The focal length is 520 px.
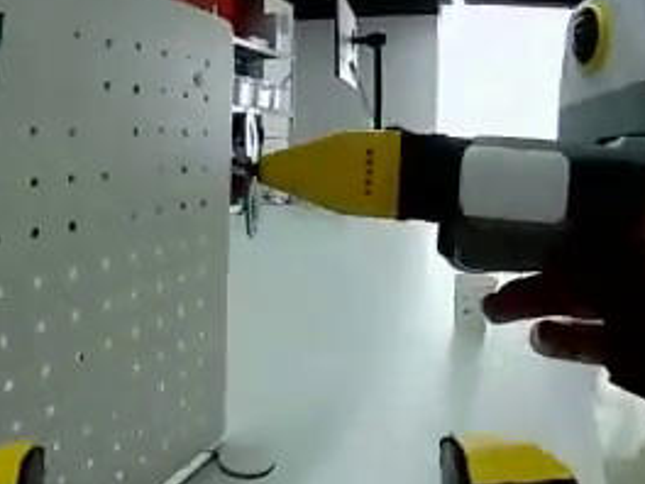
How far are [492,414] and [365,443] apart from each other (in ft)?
0.511

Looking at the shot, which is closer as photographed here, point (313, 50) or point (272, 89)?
point (272, 89)

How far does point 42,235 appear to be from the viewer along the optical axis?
23.6cm

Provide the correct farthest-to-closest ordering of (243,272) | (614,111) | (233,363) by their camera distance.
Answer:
(243,272)
(233,363)
(614,111)

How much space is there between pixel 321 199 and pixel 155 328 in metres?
0.221

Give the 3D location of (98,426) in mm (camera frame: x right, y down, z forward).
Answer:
(-137, 120, 292)

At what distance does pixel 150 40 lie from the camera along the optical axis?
29.1 centimetres

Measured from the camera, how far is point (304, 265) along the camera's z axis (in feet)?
3.802

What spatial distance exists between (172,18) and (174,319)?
210 mm

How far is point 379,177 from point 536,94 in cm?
554.6

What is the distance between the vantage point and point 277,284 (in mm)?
994

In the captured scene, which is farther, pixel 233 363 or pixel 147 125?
pixel 233 363

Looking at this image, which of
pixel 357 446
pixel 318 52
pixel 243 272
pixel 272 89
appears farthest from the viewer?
pixel 318 52

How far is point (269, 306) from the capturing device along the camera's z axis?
33.63 inches

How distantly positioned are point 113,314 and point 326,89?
5.183 m

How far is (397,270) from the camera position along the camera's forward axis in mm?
1157

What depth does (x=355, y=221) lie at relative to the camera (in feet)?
5.909

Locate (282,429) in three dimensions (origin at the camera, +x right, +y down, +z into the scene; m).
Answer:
(-0.035, 0.185, 0.489)

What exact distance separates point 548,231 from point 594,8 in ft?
0.292

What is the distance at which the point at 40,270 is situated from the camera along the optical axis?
236 millimetres

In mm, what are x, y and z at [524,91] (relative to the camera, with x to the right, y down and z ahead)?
(2172, -1520, 5013)

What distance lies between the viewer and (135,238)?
307 mm

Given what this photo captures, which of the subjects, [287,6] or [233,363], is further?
[287,6]
